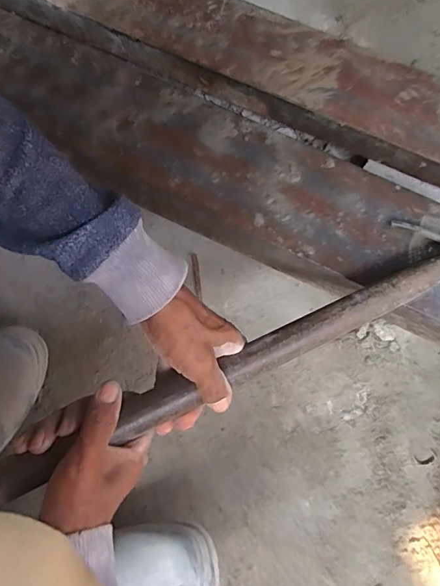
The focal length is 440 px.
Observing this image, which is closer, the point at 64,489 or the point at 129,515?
the point at 64,489

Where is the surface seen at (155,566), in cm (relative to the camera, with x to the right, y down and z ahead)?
(-6.3, 25.8, 47.7)

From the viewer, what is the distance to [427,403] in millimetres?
586

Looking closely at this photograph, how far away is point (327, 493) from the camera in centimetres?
56.8

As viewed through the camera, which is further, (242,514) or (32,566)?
(242,514)

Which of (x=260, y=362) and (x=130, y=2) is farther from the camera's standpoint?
(x=130, y=2)

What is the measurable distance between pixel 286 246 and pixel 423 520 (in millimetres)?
375

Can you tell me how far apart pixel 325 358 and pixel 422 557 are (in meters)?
0.24

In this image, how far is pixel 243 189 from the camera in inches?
17.66

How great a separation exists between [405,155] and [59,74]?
42.4 cm

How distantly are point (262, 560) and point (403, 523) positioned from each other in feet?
0.56

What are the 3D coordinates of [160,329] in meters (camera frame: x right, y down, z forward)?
(-0.044, 0.024, 0.330)

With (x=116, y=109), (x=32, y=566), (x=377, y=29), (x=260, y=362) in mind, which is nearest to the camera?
(x=32, y=566)

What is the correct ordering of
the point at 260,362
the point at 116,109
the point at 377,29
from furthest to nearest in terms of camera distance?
1. the point at 377,29
2. the point at 116,109
3. the point at 260,362

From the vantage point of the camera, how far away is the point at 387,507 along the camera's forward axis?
56.8cm

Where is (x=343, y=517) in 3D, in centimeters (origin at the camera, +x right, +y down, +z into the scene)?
(14.5, 25.7, 56.8)

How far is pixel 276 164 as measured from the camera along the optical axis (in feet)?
1.48

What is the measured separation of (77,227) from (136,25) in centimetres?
36.7

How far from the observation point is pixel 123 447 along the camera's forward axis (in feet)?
1.22

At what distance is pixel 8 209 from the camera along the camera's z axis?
0.29 metres

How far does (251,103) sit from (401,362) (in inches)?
15.29

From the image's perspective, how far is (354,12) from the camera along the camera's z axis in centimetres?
62.6

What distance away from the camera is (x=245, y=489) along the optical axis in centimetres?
56.3
